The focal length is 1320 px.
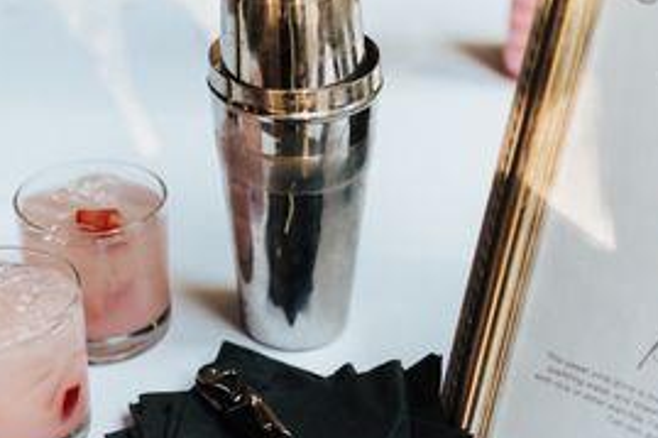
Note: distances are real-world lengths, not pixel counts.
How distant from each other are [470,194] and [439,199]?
0.08 feet

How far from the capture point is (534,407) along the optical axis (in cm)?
66

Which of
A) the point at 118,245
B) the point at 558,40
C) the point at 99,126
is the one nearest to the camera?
the point at 558,40

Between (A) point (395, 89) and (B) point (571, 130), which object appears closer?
(B) point (571, 130)

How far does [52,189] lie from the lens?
80 cm

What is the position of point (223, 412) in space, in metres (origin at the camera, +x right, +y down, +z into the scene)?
(-0.06, 0.10, 0.69)

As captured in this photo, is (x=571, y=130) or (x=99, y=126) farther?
(x=99, y=126)

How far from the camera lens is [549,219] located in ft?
2.10

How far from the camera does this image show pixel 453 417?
0.68 metres

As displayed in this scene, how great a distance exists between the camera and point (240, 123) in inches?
27.6

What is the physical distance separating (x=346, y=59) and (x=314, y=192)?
0.26ft

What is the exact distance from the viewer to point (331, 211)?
74cm

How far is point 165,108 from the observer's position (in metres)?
1.02

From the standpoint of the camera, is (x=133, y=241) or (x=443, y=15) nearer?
(x=133, y=241)

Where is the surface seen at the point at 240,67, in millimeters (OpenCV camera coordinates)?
(-46, -78, 686)

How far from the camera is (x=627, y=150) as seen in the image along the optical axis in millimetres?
614

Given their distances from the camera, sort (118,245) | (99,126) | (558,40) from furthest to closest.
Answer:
(99,126)
(118,245)
(558,40)

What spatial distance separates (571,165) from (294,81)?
0.15 meters

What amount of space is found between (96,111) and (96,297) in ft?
0.99

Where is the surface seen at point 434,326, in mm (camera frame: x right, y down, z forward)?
(63, 65, 793)

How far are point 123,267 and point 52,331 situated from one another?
3.7 inches

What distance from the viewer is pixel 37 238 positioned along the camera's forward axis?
2.43ft

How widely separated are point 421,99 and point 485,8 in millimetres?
166
